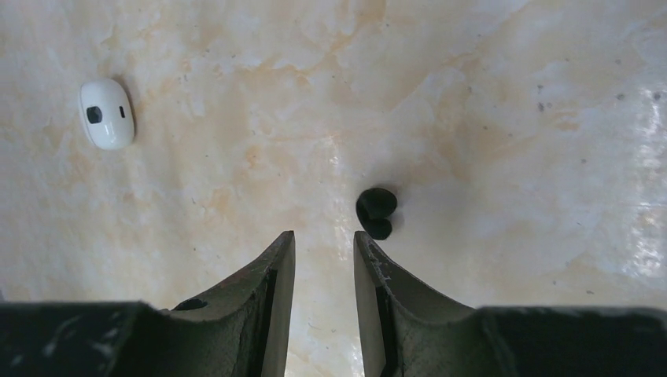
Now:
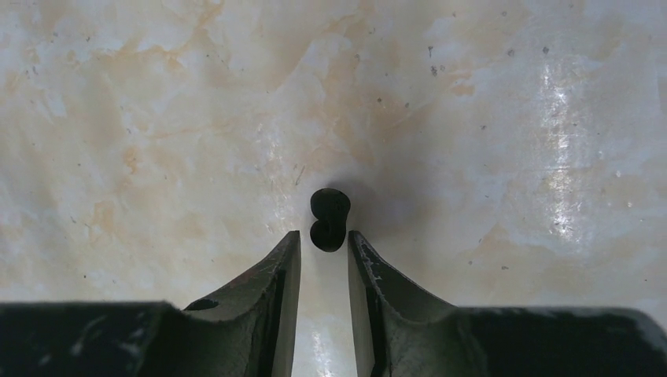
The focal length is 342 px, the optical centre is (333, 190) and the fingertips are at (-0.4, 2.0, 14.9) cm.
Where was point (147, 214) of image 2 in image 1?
[257, 203]
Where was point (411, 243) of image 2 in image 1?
[497, 258]
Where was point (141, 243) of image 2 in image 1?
[247, 228]
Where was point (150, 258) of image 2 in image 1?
[253, 240]
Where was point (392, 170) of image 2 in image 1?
[488, 190]
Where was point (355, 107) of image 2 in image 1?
[461, 132]
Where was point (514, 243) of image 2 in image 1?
[602, 270]
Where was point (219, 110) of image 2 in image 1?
[335, 122]
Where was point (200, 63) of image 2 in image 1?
[325, 82]
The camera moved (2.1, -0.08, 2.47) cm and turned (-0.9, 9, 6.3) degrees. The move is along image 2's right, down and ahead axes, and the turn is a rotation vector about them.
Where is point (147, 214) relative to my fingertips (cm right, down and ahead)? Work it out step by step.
Match in image 1: (257, 203)
Lens distortion: small
Corrected for the turn = (257, 203) rotated by (0.9, -9, -6.3) degrees = (200, 210)
Disparity in x = 200 - 147 = 53 px
Pixels from centre = 200 - 333 = -133 px
Depth = (focal length * move right - pixels from centre * move ahead) / disparity = (342 * 2.1 - (-133) * 2.47) / 53 = (718.2 - (-328.51)) / 53 = 1046.71 / 53 = 19.7 cm
Right of the camera = (x - centre x) * depth / focal length = (147 - 333) * 19.7 / 342 = -10.7 cm
Down from the camera = (y - centre y) * depth / focal length = (214 - 190) * 19.7 / 342 = 1.4 cm
Offset = (right, down, depth) - fingertips = (-10.7, 1.4, 19.7) - (-0.4, 2.0, 14.9) = (-10.3, -0.6, 4.8) cm
Between the fingers? no
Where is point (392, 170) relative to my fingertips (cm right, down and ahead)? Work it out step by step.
Match in image 1: (488, 190)
Lens distortion: small
Corrected for the turn = (488, 190) rotated by (0.9, -9, -6.3) degrees = (426, 172)
Disparity in x = 426 - 392 = 34 px
Pixels from centre = 426 - 333 = 93 px
Depth = (focal length * move right - pixels from centre * move ahead) / disparity = (342 * 2.1 - 93 * 2.47) / 34 = (718.2 - 229.71) / 34 = 488.49 / 34 = 14.4 cm
Right of the camera = (x - centre x) * depth / focal length = (392 - 333) * 14.4 / 342 = 2.5 cm
Down from the camera = (y - centre y) * depth / focal length = (170 - 190) * 14.4 / 342 = -0.8 cm
Offset = (right, down, depth) - fingertips = (2.5, -0.8, 14.4) - (-0.4, 2.0, 14.9) = (2.9, -2.8, -0.5) cm
Between the fingers? no
